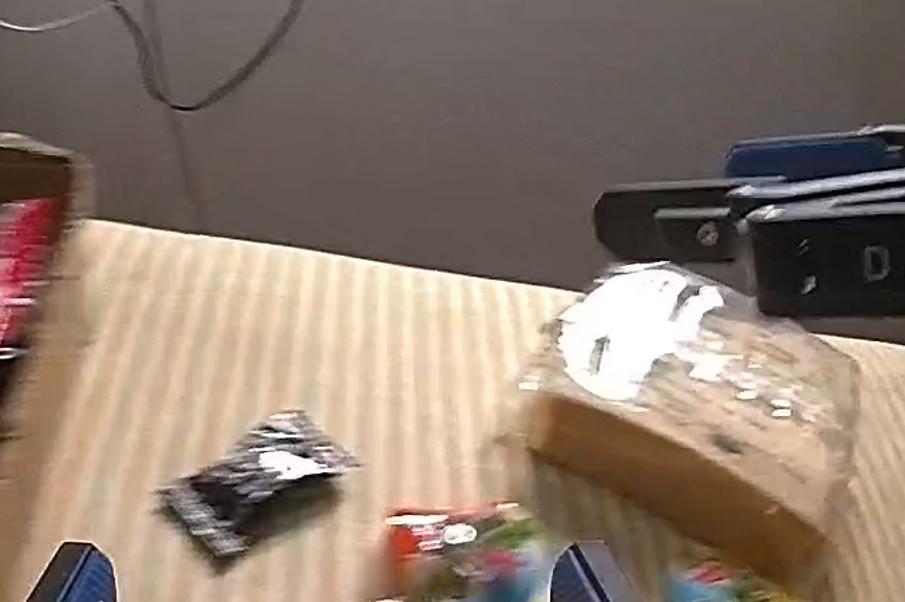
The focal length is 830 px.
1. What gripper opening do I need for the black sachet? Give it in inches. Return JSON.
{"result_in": 1.0}
